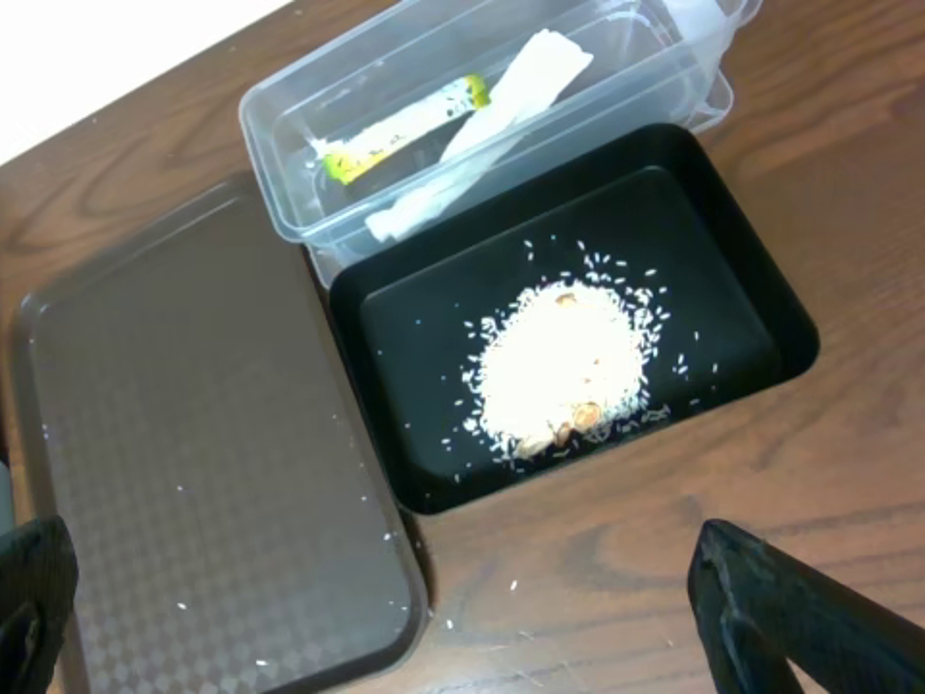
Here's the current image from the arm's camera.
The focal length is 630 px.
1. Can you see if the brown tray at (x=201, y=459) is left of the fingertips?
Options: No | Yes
Yes
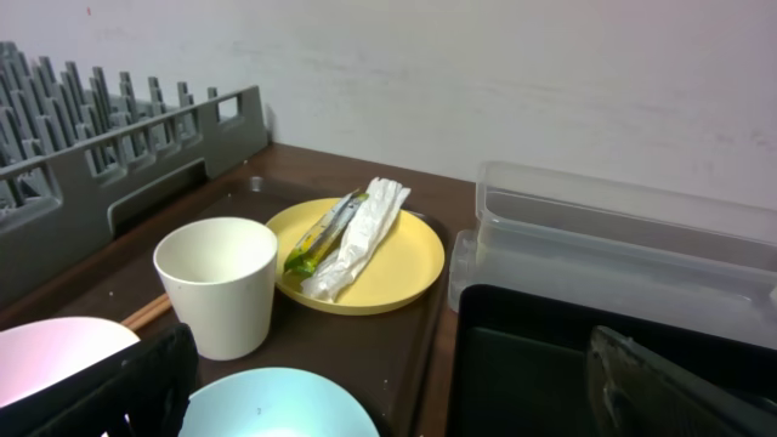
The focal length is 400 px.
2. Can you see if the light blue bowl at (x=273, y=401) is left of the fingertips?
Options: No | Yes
Yes
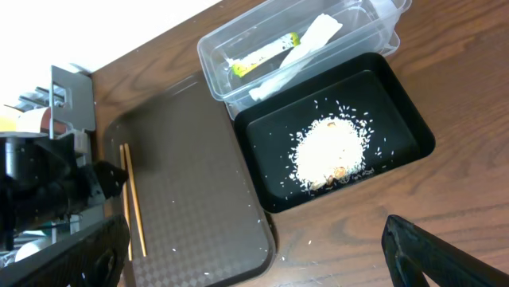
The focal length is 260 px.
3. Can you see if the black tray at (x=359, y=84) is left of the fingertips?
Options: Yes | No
No
